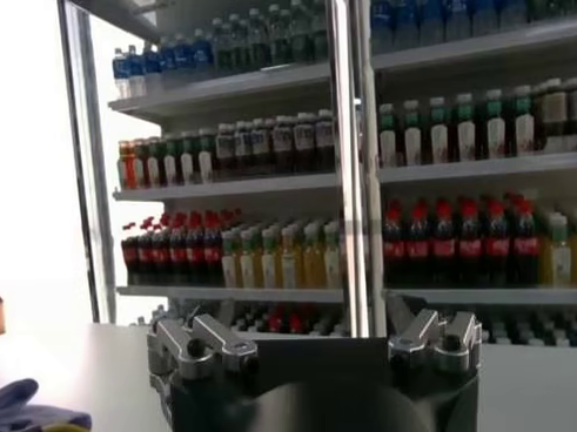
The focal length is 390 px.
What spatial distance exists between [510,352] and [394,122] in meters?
0.766

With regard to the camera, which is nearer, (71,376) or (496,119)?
(71,376)

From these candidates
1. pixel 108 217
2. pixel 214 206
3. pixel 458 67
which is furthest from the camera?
pixel 108 217

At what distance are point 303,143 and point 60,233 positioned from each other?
1.894 meters

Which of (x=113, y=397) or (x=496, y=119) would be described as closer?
(x=113, y=397)

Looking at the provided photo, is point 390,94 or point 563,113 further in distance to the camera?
point 390,94

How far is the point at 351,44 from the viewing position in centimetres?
106.1

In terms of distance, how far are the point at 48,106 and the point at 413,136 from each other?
218.4cm

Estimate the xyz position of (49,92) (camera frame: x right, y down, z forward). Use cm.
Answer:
(-139.0, -72.3, 231.4)

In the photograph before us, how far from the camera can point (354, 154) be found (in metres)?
1.046

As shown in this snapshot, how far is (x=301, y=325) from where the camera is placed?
4.124 ft

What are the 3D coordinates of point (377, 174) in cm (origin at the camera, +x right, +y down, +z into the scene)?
(25.9, -12.0, 112.2)

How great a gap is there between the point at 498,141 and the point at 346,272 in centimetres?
55.3

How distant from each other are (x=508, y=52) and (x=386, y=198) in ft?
1.926

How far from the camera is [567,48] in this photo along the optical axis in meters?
1.080

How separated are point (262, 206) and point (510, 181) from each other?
928 millimetres

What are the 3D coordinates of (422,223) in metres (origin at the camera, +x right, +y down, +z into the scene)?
(0.388, 0.022, 1.114)

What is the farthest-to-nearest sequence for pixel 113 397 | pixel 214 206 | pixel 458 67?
pixel 214 206, pixel 458 67, pixel 113 397

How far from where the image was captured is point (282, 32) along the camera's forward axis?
1.257 m

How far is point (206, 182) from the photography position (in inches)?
53.67

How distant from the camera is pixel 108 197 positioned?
2271mm

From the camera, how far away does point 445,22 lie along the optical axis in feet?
3.676

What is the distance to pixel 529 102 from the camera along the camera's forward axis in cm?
102.4
